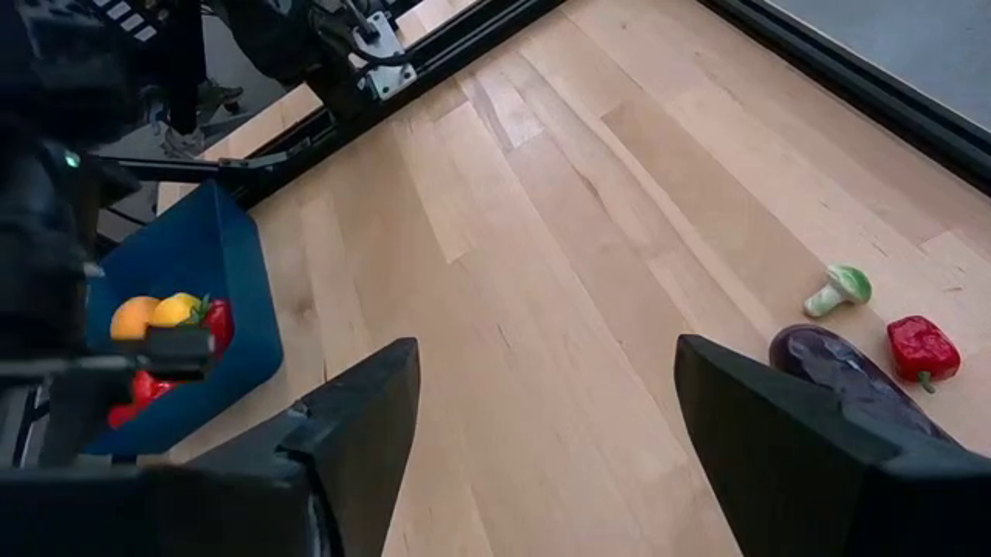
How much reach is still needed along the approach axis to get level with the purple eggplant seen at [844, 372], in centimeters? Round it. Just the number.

13

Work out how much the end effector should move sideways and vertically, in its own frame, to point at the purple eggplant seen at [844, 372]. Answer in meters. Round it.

right: 0.18, down: 0.08

